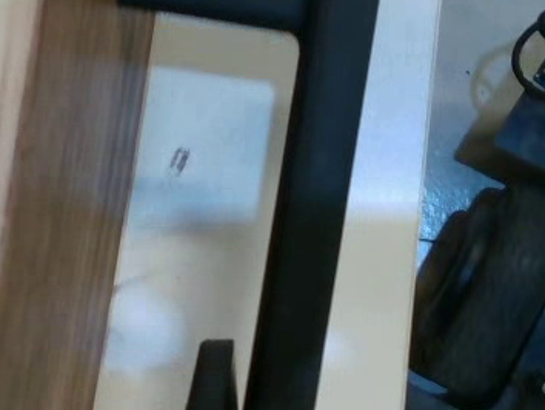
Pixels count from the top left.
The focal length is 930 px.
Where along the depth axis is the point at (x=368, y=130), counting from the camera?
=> 26.6 cm
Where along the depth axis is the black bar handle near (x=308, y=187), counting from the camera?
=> 17.4 cm
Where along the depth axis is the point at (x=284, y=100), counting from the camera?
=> 26.9 cm
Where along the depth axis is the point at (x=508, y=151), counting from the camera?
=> 70.4 cm
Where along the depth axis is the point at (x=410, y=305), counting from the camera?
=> 26.6 cm
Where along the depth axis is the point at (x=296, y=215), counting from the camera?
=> 17.5 cm
